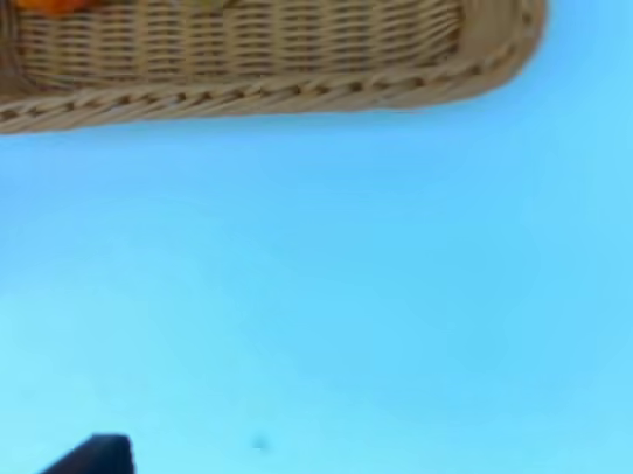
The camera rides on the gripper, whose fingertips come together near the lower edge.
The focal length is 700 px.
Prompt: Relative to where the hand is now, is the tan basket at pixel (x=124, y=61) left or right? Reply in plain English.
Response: Left, that's it.

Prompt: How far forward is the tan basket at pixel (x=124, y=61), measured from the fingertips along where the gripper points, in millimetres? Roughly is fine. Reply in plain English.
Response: About 278 mm, forward only.

